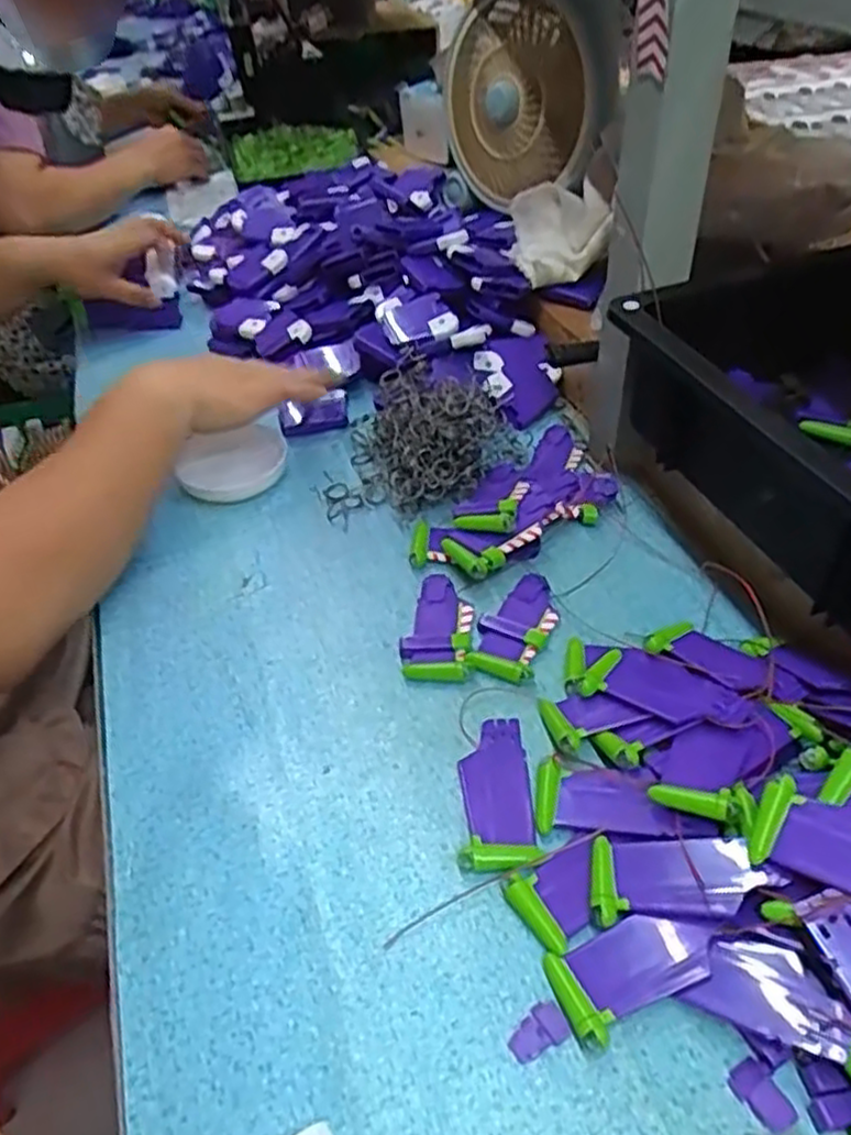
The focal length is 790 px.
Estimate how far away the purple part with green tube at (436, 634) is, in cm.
51.5
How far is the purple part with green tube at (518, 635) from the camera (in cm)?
51.0
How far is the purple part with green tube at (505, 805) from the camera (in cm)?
42.7
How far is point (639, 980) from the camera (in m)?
0.34
